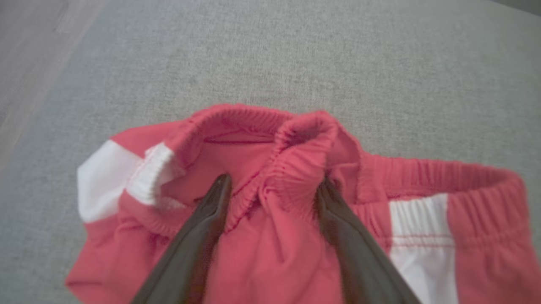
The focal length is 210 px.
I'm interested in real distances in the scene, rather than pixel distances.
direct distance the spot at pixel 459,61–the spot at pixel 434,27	1.2 inches
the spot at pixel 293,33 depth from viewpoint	5.6 inches
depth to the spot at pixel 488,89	5.0 inches
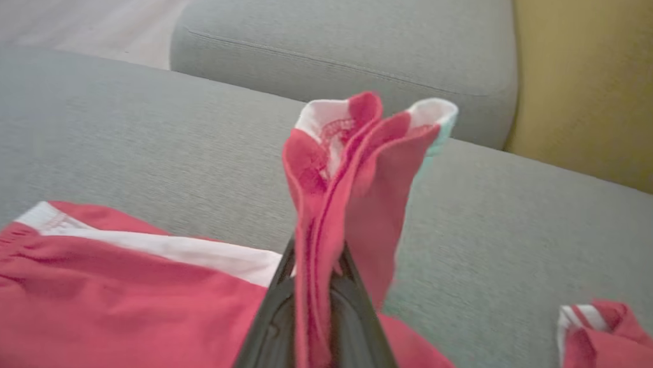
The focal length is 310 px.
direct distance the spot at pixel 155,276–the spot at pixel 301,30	17.4 inches
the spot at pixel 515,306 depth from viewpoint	9.0 inches
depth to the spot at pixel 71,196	9.7 inches
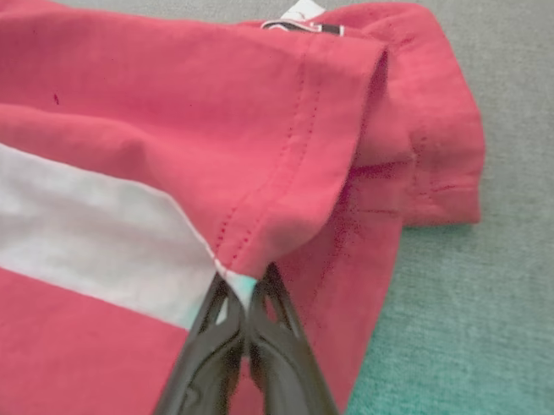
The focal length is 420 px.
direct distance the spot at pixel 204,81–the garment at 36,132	2.2 inches
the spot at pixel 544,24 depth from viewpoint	9.6 inches
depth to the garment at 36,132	5.0 inches
